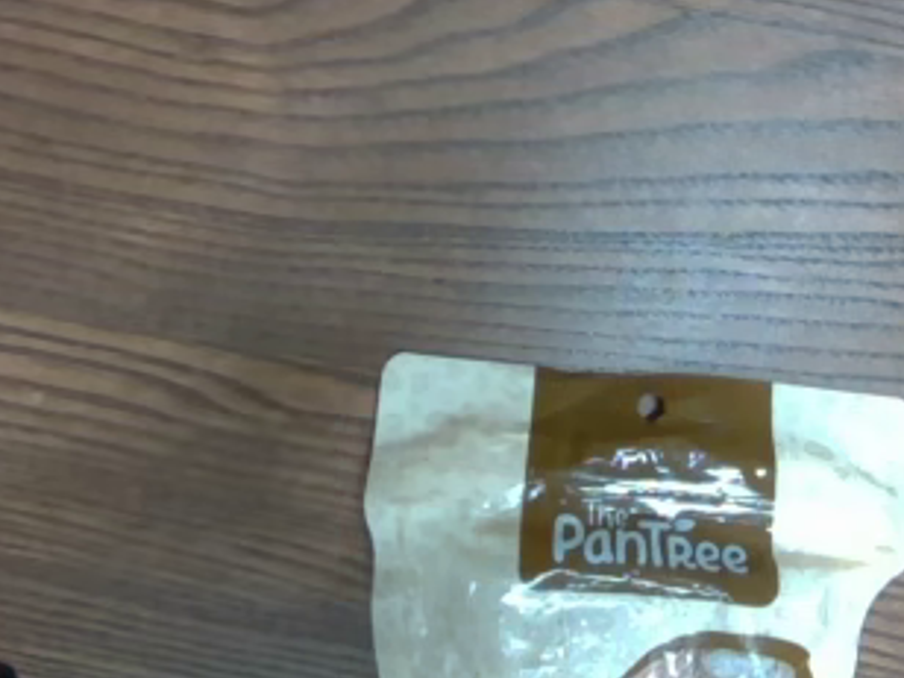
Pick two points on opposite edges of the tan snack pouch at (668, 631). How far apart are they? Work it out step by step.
True span ≈ 14.0 cm
Endpoints: (374, 631), (858, 631)
Span in the image = 858 - 374 = 484 px
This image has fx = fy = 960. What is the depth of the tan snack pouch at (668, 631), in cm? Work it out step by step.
Distance from the camera = focal length * true span / span in the image = 960 * 14.0 / 484 = 27.8 cm
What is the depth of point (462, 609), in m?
0.269
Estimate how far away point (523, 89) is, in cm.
27.2
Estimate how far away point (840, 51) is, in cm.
27.3
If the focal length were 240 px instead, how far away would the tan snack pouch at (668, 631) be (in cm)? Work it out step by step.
Distance from the camera = focal length * true span / span in the image = 240 * 14.0 / 484 = 6.9 cm
